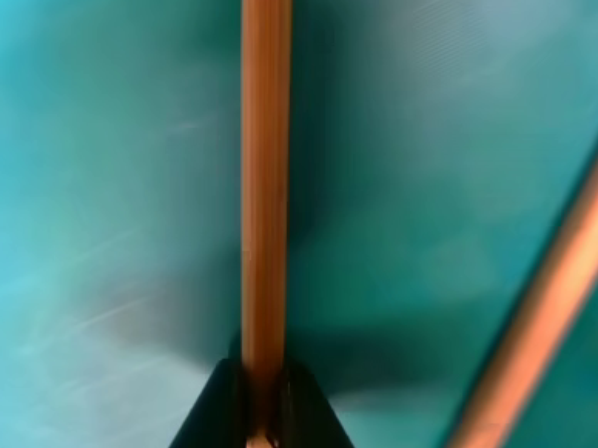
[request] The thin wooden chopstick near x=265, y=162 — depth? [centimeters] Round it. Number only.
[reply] 8
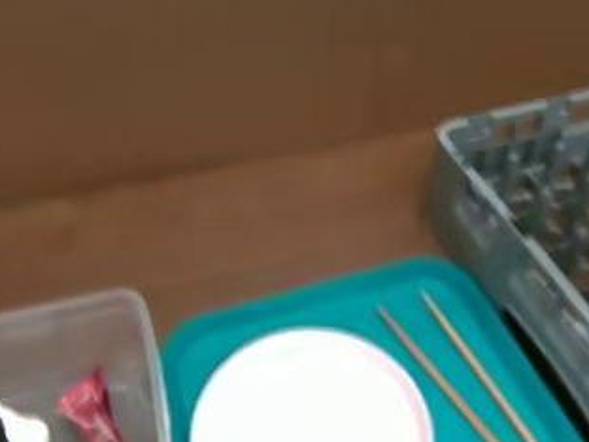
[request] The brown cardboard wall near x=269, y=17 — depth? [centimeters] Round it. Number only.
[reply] 61
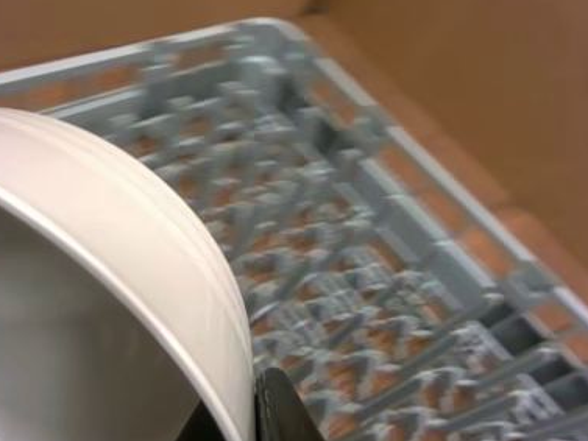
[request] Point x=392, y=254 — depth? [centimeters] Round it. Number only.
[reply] 47
